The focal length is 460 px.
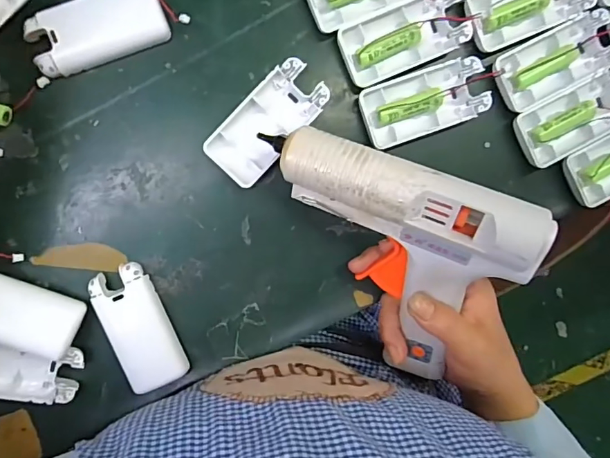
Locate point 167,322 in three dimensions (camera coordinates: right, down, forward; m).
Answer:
(-0.104, 0.070, 0.348)

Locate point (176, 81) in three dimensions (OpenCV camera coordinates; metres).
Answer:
(-0.095, -0.109, 0.340)

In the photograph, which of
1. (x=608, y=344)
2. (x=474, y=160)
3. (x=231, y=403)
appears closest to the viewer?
(x=231, y=403)

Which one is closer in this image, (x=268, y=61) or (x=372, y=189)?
(x=372, y=189)

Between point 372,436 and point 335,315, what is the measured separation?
123 millimetres

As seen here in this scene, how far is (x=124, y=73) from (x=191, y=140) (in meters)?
0.068

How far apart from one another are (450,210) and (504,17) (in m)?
0.168

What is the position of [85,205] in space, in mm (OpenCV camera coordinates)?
(-163, -18, 342)

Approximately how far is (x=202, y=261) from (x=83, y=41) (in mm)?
177

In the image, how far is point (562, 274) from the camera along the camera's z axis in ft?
3.741

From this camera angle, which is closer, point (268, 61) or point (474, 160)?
point (268, 61)

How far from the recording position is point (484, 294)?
0.328 meters

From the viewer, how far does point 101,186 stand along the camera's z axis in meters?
0.342

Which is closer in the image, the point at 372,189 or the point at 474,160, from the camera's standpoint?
the point at 372,189

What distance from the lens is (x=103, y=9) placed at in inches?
12.66

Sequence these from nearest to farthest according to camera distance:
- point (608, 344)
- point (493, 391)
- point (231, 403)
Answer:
point (231, 403) < point (493, 391) < point (608, 344)

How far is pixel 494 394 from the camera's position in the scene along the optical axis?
1.102 ft

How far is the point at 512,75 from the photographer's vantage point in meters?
0.349

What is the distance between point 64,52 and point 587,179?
15.67 inches

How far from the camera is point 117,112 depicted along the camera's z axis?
339 mm

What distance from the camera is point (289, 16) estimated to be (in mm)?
342

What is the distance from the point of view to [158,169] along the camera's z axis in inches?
13.60

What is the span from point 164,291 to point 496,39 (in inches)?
12.38
